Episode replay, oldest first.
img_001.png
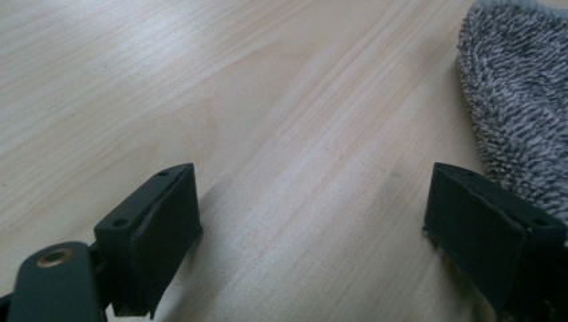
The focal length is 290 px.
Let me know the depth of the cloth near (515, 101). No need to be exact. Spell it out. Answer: ten centimetres
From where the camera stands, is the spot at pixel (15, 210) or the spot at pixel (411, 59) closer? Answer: the spot at pixel (15, 210)
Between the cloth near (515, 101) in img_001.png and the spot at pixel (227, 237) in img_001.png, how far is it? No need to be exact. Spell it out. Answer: eleven centimetres
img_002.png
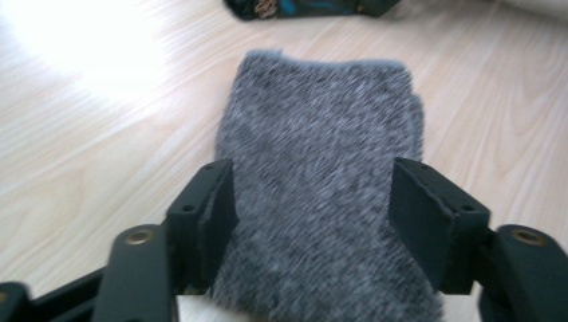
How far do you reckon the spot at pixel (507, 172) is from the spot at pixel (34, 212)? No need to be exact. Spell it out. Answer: twenty-six centimetres
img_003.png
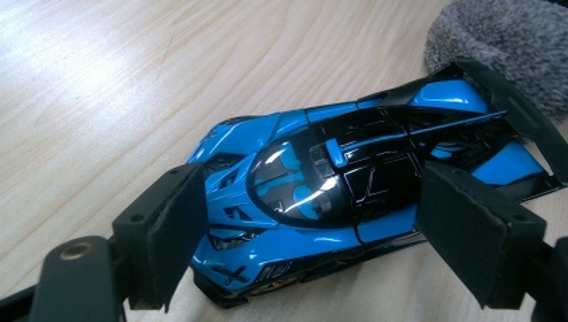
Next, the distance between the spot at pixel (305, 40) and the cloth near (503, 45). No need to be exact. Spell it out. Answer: eleven centimetres
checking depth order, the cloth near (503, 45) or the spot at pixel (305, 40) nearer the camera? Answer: the cloth near (503, 45)
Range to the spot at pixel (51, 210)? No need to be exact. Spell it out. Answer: twelve centimetres
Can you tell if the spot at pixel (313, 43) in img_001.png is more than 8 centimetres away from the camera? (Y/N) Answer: Y
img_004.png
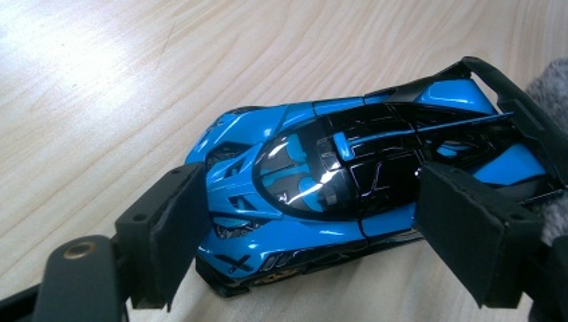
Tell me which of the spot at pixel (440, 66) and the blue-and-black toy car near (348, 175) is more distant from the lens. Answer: the spot at pixel (440, 66)
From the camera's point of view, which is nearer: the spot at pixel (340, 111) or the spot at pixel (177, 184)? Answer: the spot at pixel (177, 184)
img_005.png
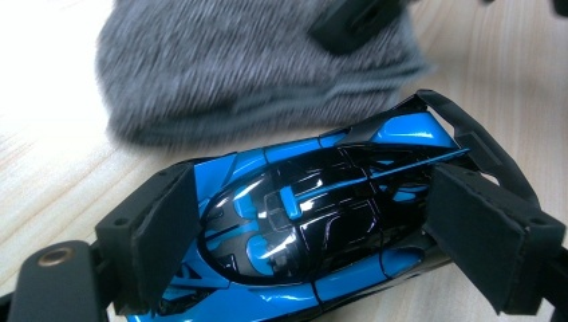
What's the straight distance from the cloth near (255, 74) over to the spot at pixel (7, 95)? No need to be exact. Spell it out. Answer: thirteen centimetres
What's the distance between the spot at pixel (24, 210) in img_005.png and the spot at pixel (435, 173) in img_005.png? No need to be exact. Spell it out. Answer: sixteen centimetres
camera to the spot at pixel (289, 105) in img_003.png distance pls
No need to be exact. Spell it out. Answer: sixteen centimetres
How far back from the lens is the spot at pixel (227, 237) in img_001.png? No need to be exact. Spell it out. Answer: ten centimetres
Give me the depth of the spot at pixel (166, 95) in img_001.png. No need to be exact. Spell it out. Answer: thirteen centimetres
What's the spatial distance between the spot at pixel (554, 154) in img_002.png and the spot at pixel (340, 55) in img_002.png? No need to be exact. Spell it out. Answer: fifteen centimetres
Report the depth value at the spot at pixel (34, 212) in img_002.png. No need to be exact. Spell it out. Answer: fourteen centimetres
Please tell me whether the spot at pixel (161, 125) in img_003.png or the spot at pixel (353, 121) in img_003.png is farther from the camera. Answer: the spot at pixel (161, 125) in img_003.png
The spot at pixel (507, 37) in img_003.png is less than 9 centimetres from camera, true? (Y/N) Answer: N
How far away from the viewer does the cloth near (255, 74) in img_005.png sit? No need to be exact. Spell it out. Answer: thirteen centimetres
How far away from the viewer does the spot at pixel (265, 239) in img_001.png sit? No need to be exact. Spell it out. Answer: ten centimetres
